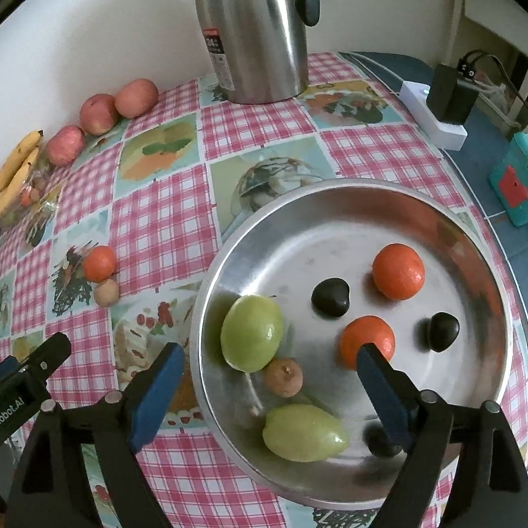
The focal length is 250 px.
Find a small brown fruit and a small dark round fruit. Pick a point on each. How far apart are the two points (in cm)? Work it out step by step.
Small brown fruit: pixel (282, 375), depth ~ 14.8 cm
Small dark round fruit: pixel (330, 297), depth ~ 16.2 cm
Offset in the image plane ~ 5.7 cm
Depth offset = 16.2 - 14.8 = 1.4 cm
Total distance = sqrt(offset in the image plane**2 + depth offset**2) = sqrt(5.7**2 + 1.4**2) = 5.9 cm
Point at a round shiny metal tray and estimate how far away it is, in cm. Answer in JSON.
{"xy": [325, 230], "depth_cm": 19.0}
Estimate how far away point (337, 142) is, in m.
0.223
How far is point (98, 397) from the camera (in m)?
0.176
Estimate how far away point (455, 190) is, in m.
0.191
